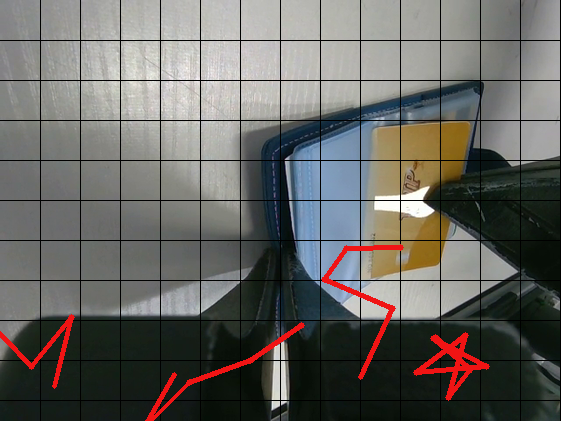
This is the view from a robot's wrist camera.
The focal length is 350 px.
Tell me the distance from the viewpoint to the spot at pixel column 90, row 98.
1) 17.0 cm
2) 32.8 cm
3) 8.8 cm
3)
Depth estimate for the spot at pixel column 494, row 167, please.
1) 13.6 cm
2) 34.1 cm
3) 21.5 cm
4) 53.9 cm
3)
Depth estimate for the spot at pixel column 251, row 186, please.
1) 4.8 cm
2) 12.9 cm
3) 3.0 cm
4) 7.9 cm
2)
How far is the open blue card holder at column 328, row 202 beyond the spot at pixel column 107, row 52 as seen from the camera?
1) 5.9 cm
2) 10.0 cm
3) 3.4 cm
1)
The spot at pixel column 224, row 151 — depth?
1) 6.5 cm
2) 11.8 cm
2)
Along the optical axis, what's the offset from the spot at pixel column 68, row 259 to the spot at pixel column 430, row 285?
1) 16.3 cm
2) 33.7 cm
1)
